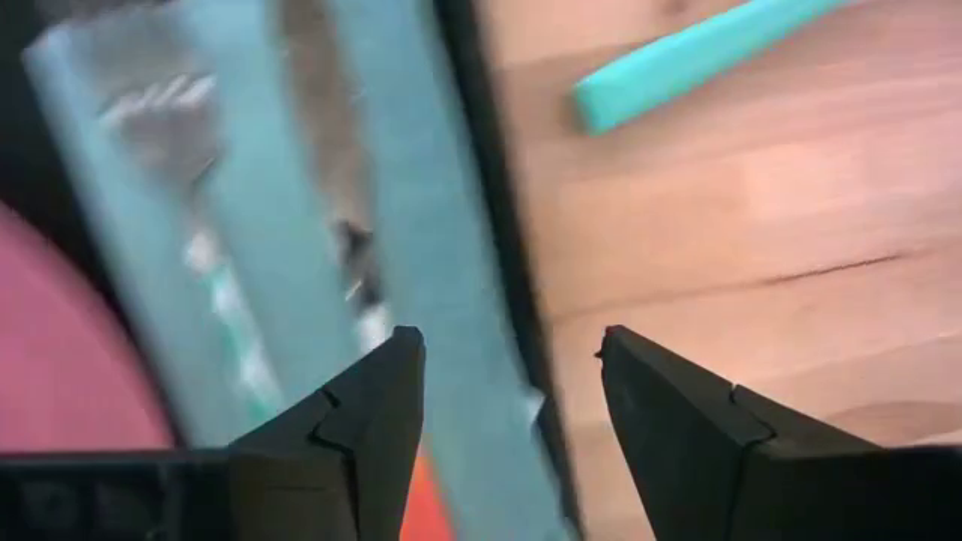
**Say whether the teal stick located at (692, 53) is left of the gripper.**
no

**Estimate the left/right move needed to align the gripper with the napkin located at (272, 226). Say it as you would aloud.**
left eight centimetres

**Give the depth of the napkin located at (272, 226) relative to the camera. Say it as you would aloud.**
seventeen centimetres

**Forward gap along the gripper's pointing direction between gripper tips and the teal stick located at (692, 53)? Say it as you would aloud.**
nine centimetres

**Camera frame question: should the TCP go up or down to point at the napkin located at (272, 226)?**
up

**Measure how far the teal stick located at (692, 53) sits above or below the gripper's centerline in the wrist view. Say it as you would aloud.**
up seven centimetres

